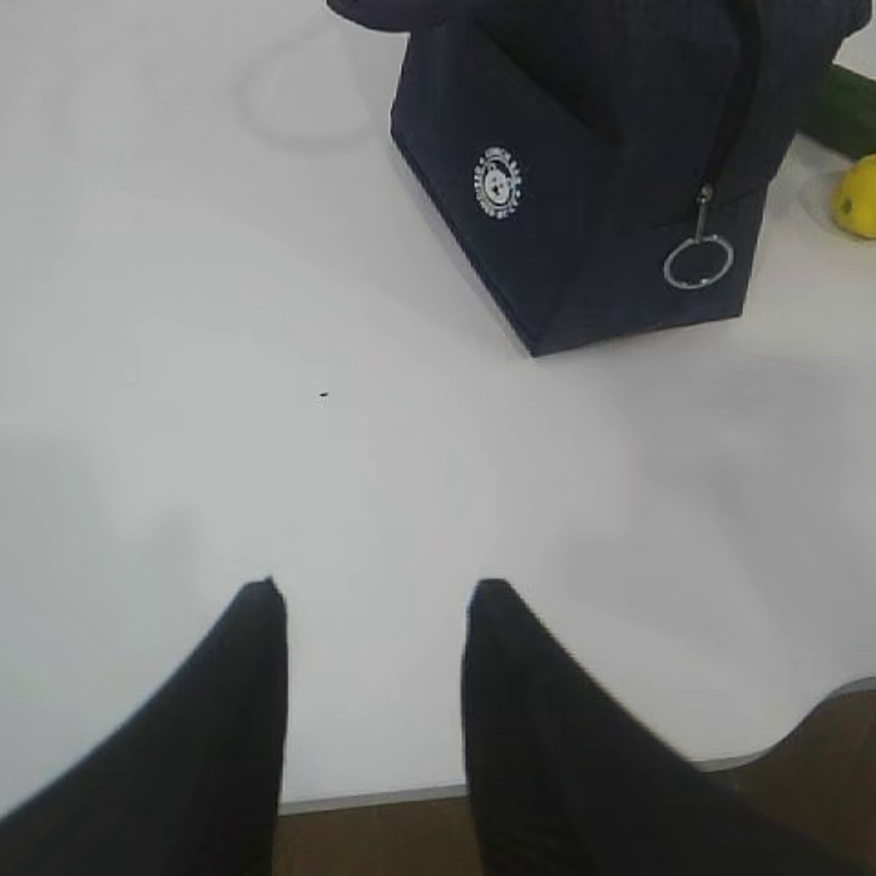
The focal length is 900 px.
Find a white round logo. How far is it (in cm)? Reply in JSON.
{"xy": [497, 174], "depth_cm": 44.8}
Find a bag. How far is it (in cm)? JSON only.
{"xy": [595, 145], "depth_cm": 37.6}
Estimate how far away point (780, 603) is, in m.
0.375
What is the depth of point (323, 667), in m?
0.367
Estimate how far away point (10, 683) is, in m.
0.369
